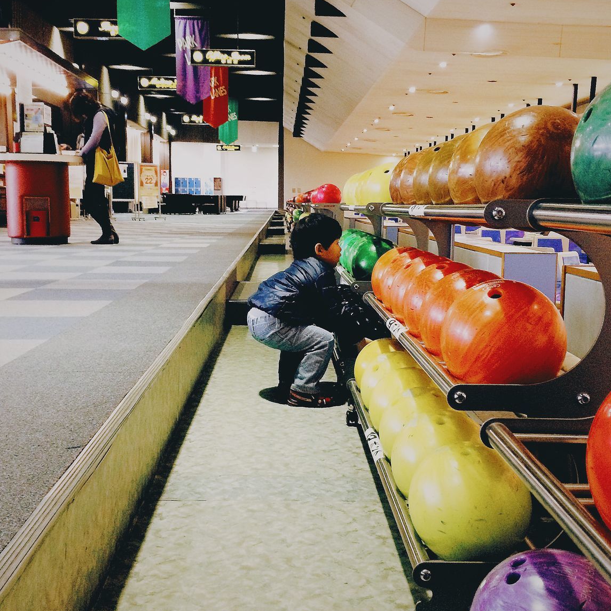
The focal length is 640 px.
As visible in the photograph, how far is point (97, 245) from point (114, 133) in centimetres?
164

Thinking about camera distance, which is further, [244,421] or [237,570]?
[244,421]

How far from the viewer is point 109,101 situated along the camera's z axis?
20858 mm

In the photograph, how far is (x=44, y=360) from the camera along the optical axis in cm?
261

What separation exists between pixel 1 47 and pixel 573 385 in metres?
10.8

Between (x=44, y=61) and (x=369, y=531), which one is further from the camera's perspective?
(x=44, y=61)

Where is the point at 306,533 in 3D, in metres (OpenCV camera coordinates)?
(0.00, 0.79, 2.22)

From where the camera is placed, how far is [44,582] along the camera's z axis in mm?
1365

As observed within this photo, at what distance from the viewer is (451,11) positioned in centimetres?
1028

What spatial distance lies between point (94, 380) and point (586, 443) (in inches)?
65.7

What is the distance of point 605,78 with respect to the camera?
1380cm

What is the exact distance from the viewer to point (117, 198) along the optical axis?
21.9 meters

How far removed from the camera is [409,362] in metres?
2.75

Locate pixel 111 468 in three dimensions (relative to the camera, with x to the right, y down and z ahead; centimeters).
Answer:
(-58, 49, 194)

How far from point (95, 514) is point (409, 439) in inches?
37.4

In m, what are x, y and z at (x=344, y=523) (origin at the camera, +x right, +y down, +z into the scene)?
(0.14, 0.78, 2.31)

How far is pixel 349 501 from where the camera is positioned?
2.48 m

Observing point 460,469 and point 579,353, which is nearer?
point 460,469

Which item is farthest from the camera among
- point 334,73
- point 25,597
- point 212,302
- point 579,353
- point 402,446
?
point 334,73

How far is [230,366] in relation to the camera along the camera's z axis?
4504mm

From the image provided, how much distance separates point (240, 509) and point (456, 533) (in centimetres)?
100

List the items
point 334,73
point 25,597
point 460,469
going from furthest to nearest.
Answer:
point 334,73, point 460,469, point 25,597

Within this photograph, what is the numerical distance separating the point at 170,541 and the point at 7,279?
3.47 meters
